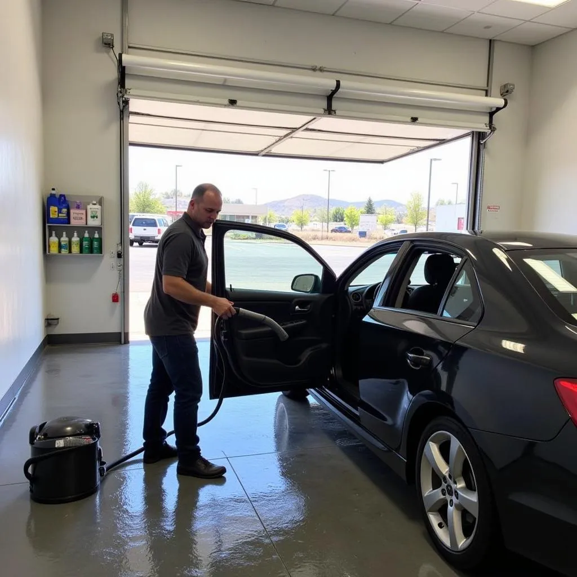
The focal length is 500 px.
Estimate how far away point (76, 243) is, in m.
5.902
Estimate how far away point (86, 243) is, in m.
5.957
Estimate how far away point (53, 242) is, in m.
5.820
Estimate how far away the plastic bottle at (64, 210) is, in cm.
582.0
